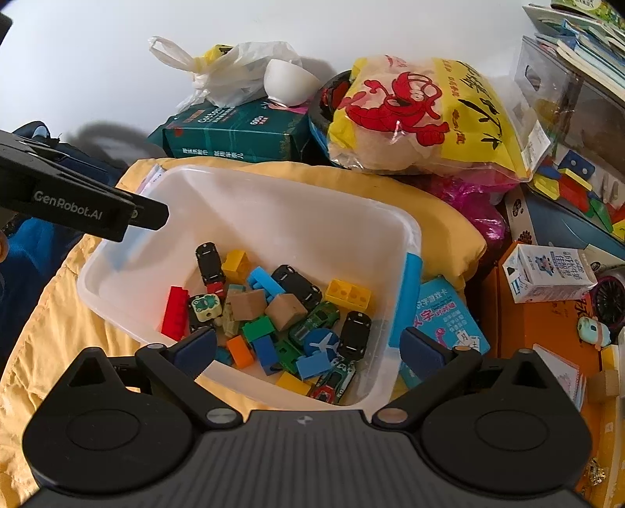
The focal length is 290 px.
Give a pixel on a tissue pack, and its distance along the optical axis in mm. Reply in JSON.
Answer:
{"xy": [238, 135], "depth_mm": 422}

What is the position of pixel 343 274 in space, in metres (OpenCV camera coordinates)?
(0.037, 0.012, 0.323)

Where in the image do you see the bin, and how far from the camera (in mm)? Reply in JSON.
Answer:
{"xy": [399, 235], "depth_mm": 240}

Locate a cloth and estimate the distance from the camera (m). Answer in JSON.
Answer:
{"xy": [449, 219], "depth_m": 0.290}

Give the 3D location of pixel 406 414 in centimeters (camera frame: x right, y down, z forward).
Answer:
(2.2, 3.4, 5.7)

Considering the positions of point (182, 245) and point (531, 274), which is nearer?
point (531, 274)

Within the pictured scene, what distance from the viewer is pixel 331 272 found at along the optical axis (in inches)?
12.98

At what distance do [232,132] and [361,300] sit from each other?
32.6cm

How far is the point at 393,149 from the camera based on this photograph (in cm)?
29.6

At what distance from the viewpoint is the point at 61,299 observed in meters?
0.320

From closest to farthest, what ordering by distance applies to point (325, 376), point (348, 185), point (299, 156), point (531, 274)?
point (531, 274)
point (325, 376)
point (348, 185)
point (299, 156)

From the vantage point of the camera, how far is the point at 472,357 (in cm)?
7.9

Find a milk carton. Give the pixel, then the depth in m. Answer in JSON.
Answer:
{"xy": [547, 272], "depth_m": 0.210}

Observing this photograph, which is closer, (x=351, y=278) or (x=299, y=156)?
(x=351, y=278)

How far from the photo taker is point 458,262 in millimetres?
265

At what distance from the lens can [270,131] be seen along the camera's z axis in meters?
0.408

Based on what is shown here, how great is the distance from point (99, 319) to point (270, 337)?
243 mm

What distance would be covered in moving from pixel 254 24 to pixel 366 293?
530mm

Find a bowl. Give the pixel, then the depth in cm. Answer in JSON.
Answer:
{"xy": [287, 82], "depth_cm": 40.4}

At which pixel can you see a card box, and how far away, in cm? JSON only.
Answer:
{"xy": [449, 317], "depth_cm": 26.3}

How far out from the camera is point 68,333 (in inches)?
11.55

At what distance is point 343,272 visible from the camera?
0.321 m

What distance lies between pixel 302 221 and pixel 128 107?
781 millimetres
